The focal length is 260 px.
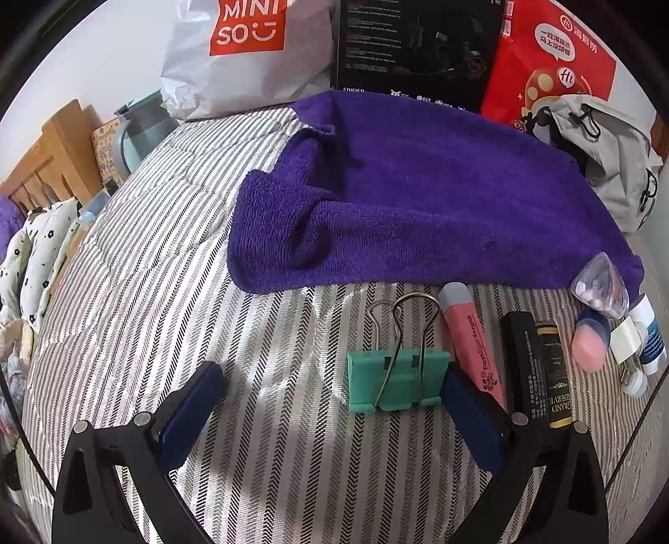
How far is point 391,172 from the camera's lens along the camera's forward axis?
18.1cm

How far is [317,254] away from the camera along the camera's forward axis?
12.2 centimetres

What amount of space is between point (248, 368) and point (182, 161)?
229 mm

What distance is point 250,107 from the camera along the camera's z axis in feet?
0.855

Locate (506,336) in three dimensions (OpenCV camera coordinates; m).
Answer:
(0.097, 0.025, 0.116)

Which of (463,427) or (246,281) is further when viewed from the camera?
(246,281)

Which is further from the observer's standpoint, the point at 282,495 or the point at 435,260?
the point at 435,260

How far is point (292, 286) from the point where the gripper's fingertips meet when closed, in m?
0.042

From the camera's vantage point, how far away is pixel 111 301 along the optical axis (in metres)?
0.128

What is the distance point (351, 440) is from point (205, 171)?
0.235 metres

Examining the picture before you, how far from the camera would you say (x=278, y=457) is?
9.1 cm

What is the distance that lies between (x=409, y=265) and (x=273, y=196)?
0.241 ft

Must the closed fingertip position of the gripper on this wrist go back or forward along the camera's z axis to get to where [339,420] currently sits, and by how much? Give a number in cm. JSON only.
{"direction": "back", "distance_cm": 3.1}

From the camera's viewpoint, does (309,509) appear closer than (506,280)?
Yes

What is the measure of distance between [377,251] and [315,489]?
0.112 metres

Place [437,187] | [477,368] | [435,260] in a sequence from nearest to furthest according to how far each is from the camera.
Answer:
[477,368] → [435,260] → [437,187]

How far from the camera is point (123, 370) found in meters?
0.105

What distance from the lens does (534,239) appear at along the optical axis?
0.354 ft

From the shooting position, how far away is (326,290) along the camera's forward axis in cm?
13.3

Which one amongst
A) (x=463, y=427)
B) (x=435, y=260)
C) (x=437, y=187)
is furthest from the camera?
(x=437, y=187)

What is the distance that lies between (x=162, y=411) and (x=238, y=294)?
7.6 centimetres

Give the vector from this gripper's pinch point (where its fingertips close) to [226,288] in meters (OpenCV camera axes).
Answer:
(-0.057, -0.036, 0.002)

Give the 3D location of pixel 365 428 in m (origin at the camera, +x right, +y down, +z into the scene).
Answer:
(0.015, 0.059, 0.098)

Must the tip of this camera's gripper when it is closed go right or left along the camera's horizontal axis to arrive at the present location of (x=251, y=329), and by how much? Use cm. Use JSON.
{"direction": "left", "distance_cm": 3.9}

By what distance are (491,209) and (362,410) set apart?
17.5cm

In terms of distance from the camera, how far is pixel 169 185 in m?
0.190

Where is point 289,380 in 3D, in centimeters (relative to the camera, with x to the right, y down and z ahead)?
(-1.8, 4.0, 10.9)
